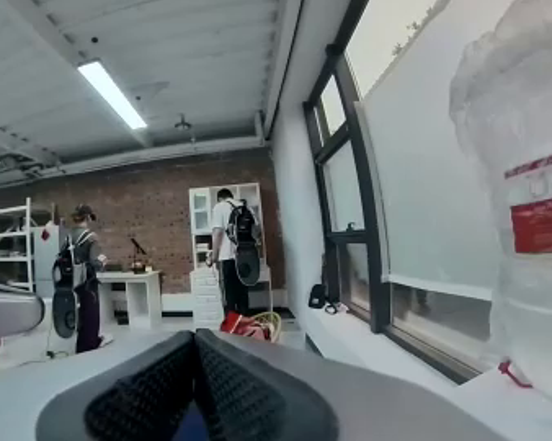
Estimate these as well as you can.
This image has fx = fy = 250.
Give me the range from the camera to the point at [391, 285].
about 5.8 ft
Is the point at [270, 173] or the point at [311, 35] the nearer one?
the point at [311, 35]
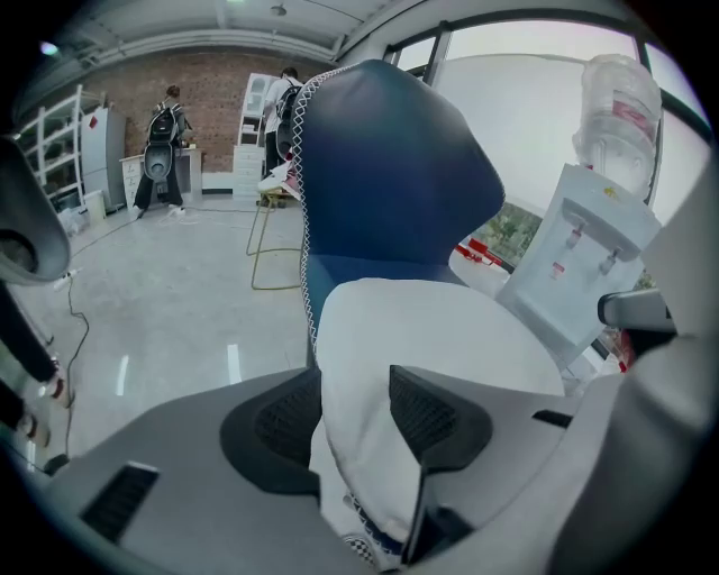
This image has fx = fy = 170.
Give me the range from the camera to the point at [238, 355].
about 1.7 ft
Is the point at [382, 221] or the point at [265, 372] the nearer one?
the point at [382, 221]
